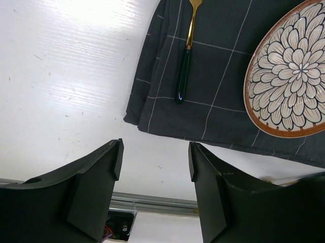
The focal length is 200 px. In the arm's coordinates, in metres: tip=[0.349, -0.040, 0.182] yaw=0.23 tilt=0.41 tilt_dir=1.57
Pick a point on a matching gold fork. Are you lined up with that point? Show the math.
Matching gold fork: at (185, 66)
Going straight down, the gripper lands at: (147, 83)
Offset right in the picture ≈ 0.054 m
Offset up in the picture ≈ 0.025 m
Picture right, in the arm's axes = (cos(yaw), sin(yaw)) = (cos(0.23), sin(0.23)) = (0.974, 0.228)
Picture up, in the arm's axes = (-sin(yaw), cos(yaw)) = (-0.228, 0.974)
Move = offset right × picture right + offset up × picture up = 0.054 × (0.974, 0.228) + 0.025 × (-0.228, 0.974) = (0.047, 0.037) m
Goal = tip + move = (0.349, -0.040) + (0.047, 0.037) = (0.396, -0.003) m
Length of the move = √(0.047² + 0.037²) = 0.060 m
Lined up (within 0.02 m)? 0.060 ≥ 0.02, so no
